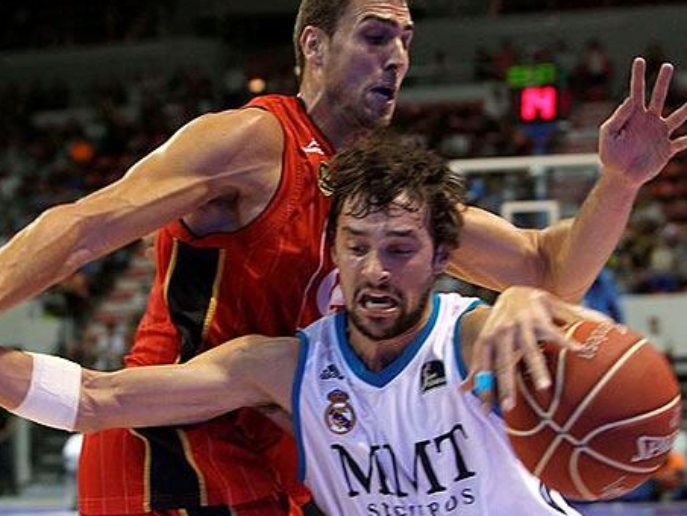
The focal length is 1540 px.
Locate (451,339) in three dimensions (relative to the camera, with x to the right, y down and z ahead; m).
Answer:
(0.23, 0.17, 3.31)

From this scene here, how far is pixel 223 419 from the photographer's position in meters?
3.63

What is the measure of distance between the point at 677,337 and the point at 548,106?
5.74 metres

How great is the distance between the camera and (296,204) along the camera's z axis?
3667 millimetres

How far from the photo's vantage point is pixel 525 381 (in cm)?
294

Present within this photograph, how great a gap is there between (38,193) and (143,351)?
19.3 meters

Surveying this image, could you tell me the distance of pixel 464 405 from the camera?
320cm

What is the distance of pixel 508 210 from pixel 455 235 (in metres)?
8.97

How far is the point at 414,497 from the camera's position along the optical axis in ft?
10.6

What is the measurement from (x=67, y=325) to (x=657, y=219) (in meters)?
7.39

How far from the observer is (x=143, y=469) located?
3.65 metres

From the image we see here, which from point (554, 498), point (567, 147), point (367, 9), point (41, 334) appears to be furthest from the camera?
point (41, 334)

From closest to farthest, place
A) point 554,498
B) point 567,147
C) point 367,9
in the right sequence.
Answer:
point 554,498, point 367,9, point 567,147

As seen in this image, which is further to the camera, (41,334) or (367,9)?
(41,334)

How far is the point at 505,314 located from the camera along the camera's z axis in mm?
2853

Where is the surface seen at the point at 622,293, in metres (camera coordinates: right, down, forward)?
(3.14, 0.40, 17.25)

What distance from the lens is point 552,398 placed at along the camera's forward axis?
115 inches

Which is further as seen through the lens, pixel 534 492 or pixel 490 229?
pixel 490 229

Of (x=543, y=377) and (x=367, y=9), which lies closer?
(x=543, y=377)

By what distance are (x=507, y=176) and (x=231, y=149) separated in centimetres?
1158

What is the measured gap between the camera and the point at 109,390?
11.5 feet

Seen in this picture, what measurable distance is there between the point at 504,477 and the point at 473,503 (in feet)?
0.27

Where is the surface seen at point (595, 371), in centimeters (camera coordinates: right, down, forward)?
(48, 22, 294)
